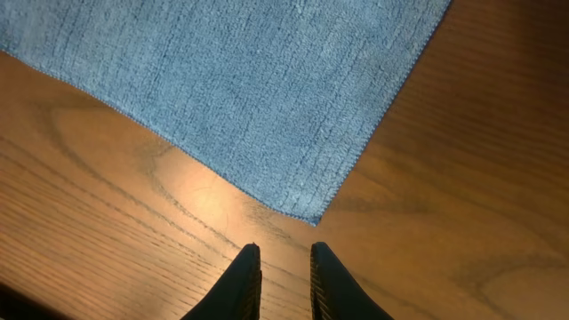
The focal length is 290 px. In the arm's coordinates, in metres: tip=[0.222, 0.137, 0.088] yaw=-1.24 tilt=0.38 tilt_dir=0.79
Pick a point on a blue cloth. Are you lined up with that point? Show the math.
Blue cloth: pixel (261, 80)
Where the gripper would land: (308, 197)
Gap right in the picture ≈ -0.033 m
Gap up in the picture ≈ 0.078 m
Picture right, in the arm's axes = (cos(yaw), sin(yaw)) = (cos(-1.24), sin(-1.24)) = (0.325, -0.946)
Picture up, in the arm's axes = (-sin(yaw), cos(yaw)) = (0.946, 0.325)
Move = gap right * picture right + gap up * picture up = -0.033 * (0.325, -0.946) + 0.078 * (0.946, 0.325) = (0.063, 0.057) m
Goal = tip + move = (0.222, 0.137) + (0.063, 0.057) = (0.285, 0.194) m
Distance to move = sqrt(0.063^2 + 0.057^2) = 0.085 m
Lined up (within 0.02 m)? 0.085 >= 0.02, so no
